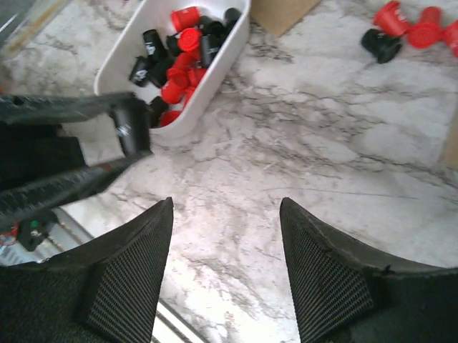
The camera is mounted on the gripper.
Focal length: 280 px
Should the robot shift its gripper right or left to make more space between the gripper and the white basket located at (152, 14)?
Answer: right
Along the gripper's pointing axis, does a displacement of 20 cm bring the fingertips beyond the plane level with the white basket located at (152, 14)? Reply YES or NO.
Answer: NO.
